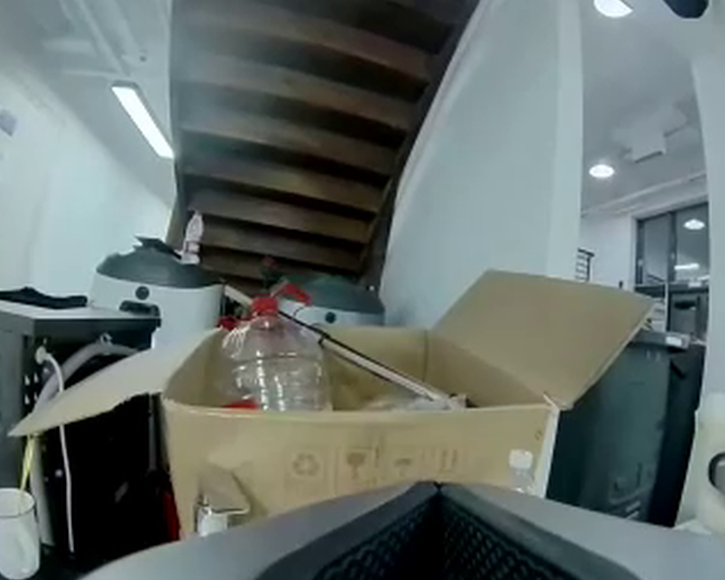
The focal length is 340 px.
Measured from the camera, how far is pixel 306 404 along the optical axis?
2.255 feet

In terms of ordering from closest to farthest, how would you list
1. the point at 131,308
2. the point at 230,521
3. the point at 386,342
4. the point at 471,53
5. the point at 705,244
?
the point at 230,521 < the point at 386,342 < the point at 131,308 < the point at 471,53 < the point at 705,244

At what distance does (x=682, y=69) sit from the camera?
277.3 centimetres

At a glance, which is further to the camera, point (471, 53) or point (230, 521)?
point (471, 53)

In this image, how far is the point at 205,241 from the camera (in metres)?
2.29

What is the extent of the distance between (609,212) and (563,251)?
701.1cm

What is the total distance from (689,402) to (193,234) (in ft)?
7.32

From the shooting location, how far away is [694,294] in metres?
4.16

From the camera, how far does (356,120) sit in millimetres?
1749

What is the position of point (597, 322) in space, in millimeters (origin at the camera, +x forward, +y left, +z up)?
(504, -402, -53)

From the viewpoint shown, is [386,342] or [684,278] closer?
[386,342]

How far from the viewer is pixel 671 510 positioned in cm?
85.1

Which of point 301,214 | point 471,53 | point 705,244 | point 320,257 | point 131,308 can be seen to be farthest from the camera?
point 705,244

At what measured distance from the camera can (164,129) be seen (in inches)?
105.73

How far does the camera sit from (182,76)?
151.2cm

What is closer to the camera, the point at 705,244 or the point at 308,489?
the point at 308,489

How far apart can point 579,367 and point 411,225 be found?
1642mm

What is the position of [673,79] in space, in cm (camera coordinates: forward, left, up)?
(300.8, -387.3, 294.3)

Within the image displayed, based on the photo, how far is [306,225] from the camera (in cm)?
224.6

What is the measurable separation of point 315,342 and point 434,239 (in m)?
0.96

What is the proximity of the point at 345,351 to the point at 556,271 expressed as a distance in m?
0.54

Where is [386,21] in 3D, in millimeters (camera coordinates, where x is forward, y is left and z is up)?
(1363, -52, 1207)

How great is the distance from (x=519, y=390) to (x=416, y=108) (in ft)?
5.16
